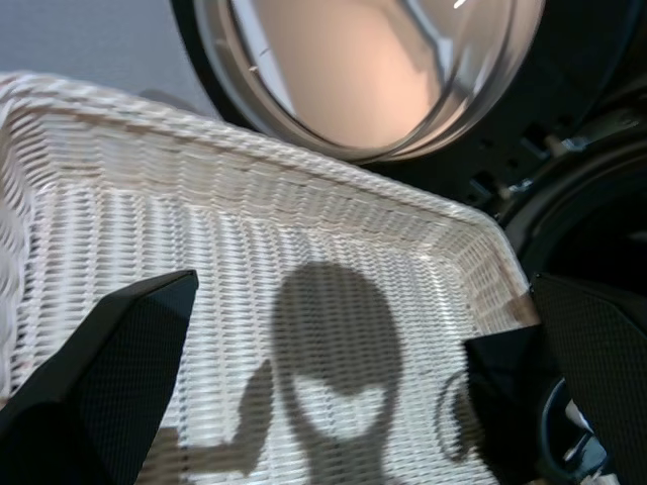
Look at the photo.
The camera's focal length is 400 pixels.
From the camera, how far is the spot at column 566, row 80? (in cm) 30.3 centimetres
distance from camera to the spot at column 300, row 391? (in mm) 277 millimetres
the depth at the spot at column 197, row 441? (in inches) 8.9 inches
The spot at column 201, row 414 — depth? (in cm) 23.3 centimetres
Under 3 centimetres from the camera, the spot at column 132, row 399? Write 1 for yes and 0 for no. 0
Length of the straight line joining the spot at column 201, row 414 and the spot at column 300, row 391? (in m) 0.071 metres
